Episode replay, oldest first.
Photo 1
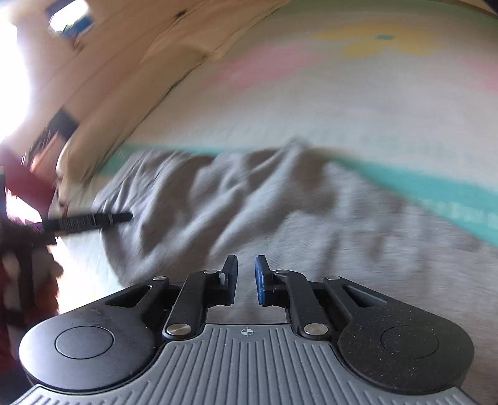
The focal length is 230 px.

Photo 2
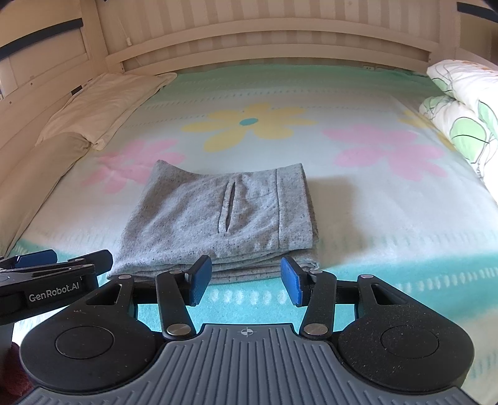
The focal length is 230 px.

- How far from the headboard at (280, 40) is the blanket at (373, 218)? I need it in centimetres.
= 94.8
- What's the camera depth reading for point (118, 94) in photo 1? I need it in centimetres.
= 61.3
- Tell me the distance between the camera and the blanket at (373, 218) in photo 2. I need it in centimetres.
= 36.4
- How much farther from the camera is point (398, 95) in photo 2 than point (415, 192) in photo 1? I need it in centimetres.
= 46.2
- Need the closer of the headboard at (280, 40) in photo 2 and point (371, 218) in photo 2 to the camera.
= point (371, 218) in photo 2
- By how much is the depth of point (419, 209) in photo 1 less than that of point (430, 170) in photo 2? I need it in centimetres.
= 20.3
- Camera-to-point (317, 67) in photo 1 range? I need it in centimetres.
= 43.7
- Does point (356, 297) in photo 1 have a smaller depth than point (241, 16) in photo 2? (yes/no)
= yes
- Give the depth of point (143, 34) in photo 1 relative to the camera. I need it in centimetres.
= 76.2
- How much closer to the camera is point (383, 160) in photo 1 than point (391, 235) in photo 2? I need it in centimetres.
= 7.2
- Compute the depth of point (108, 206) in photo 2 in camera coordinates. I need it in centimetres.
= 49.1
